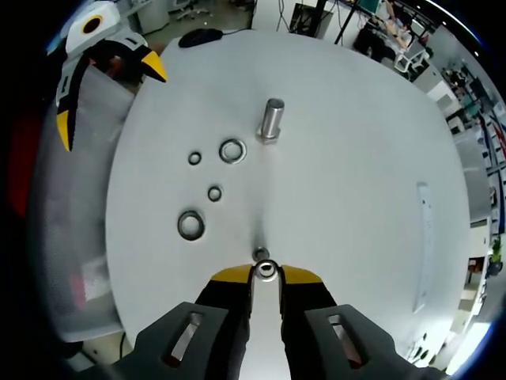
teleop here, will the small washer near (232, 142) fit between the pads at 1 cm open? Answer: no
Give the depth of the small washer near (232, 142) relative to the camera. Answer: 21.0 cm
